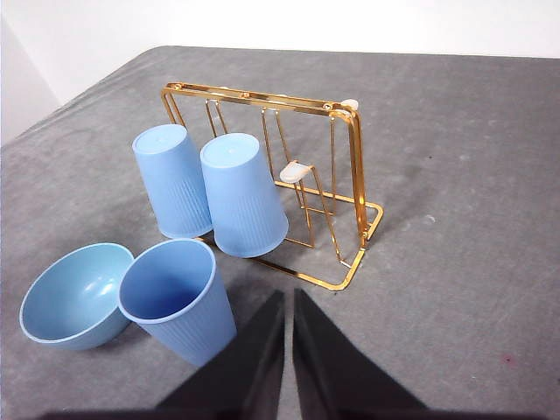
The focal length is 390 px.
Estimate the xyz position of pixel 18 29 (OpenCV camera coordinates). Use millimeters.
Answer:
(-829, -556, 1214)

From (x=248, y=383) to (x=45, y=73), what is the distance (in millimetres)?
1551

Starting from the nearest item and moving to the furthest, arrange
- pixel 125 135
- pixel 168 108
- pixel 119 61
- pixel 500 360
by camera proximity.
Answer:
pixel 500 360 → pixel 168 108 → pixel 125 135 → pixel 119 61

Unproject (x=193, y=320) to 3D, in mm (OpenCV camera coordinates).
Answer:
(-71, 86, 303)

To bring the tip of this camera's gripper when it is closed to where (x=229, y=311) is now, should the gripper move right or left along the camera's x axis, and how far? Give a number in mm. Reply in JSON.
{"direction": "left", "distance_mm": 53}

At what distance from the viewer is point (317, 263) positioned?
431 mm

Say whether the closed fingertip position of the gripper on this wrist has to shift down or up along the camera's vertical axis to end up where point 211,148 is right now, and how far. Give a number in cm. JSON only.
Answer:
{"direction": "up", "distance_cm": 8.7}

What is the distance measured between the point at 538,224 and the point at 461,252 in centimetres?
8.6

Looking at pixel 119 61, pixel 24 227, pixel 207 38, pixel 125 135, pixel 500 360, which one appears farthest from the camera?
pixel 119 61

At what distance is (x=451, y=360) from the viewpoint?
33.2 centimetres

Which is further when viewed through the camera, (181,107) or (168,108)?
(181,107)

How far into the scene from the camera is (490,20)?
62.2 cm

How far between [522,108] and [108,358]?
1.964 feet

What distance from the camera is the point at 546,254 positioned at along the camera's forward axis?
38.2cm

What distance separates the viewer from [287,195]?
20.58 inches

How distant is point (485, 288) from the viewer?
37.1 cm

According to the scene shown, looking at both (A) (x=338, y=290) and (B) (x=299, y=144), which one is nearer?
(A) (x=338, y=290)

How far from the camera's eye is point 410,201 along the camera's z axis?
0.467 metres

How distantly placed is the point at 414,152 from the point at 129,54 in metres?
0.869

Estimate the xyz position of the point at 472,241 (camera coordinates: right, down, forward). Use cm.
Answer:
(19.3, 3.3, 41.0)

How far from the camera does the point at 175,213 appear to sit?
16.51 inches

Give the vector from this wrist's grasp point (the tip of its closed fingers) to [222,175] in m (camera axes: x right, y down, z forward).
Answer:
(-0.058, -0.060, 0.229)

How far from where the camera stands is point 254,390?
0.073m

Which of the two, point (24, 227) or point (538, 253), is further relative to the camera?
point (24, 227)

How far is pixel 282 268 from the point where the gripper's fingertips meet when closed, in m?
0.314

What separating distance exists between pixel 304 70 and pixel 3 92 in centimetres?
102.8

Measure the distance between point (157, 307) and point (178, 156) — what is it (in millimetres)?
145
